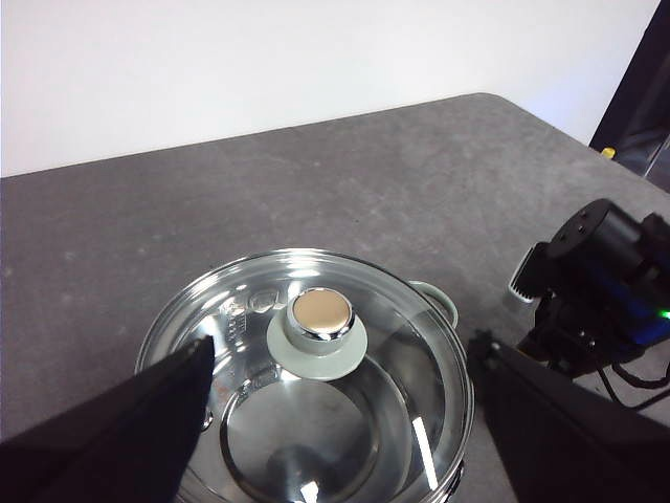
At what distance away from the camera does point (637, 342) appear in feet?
1.178

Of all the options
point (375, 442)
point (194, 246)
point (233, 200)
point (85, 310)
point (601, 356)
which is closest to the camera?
point (601, 356)

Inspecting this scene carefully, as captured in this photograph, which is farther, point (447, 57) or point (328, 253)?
point (447, 57)

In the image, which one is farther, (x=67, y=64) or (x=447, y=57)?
(x=447, y=57)

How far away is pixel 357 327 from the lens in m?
0.332

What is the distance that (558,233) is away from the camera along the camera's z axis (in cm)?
40.6

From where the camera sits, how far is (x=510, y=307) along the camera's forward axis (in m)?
0.606

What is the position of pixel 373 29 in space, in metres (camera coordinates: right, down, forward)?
(0.054, -0.399, 0.856)

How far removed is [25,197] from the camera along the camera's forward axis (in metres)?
0.653

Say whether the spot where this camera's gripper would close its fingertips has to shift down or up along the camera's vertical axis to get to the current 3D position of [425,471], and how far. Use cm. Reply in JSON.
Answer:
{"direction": "down", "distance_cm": 12.0}

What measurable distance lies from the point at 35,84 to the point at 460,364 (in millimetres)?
637

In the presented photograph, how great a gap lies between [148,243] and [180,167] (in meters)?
0.181

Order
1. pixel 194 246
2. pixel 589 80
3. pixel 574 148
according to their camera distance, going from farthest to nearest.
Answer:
pixel 589 80, pixel 574 148, pixel 194 246

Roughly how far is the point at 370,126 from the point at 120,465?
35.15 inches

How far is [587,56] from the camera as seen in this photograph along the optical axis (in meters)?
1.255

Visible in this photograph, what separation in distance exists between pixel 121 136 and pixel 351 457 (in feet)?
1.938

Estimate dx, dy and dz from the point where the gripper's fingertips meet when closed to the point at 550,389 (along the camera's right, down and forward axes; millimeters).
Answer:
(41, 0, -37)

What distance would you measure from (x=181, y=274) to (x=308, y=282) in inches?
8.82

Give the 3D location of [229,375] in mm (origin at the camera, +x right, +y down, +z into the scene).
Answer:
(-99, 108, 416)

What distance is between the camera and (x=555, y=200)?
2.658 feet

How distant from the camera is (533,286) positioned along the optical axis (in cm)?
43.0

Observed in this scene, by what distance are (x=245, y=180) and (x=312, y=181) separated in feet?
0.343

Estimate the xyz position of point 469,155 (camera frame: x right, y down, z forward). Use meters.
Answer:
(0.236, -0.180, 0.888)

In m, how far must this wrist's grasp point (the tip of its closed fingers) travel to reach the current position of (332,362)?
0.183

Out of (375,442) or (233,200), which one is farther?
(233,200)

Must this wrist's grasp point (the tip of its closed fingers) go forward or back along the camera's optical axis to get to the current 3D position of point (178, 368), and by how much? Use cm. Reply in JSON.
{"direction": "back", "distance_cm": 2.5}

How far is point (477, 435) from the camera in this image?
1.547 feet
